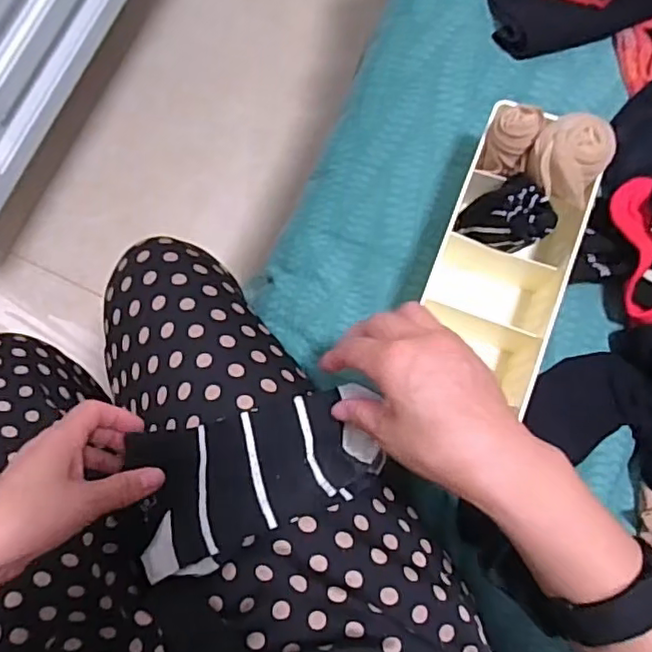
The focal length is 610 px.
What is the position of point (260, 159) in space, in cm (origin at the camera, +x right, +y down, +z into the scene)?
(-11.1, -26.8, 103.6)

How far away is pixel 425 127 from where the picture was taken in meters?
0.546

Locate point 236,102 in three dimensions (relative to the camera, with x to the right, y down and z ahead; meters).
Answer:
(-0.158, -0.380, 1.098)

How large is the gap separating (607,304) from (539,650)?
0.275m

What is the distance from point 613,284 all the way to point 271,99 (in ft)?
2.517

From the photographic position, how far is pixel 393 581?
368mm

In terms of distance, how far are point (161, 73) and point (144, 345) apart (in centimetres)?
80.2

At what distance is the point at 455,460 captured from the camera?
11.90 inches

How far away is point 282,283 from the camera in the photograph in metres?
0.533

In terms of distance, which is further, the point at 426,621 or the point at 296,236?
the point at 296,236

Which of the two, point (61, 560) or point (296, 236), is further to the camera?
point (296, 236)

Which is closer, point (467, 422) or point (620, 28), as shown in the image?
point (467, 422)

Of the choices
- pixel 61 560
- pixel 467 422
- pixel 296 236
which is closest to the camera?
pixel 467 422

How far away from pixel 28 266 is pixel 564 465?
922 mm

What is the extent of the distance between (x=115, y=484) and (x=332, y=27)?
973 millimetres

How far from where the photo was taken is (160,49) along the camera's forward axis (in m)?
1.108

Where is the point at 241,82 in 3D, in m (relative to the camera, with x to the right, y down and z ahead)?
(-0.153, -0.424, 1.124)

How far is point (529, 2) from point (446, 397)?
1.406ft

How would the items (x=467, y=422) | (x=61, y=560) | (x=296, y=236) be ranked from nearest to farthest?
(x=467, y=422), (x=61, y=560), (x=296, y=236)

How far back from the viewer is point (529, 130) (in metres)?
0.449

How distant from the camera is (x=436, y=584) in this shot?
0.384 m

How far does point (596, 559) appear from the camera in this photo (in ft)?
0.940

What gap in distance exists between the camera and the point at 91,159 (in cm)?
102.8
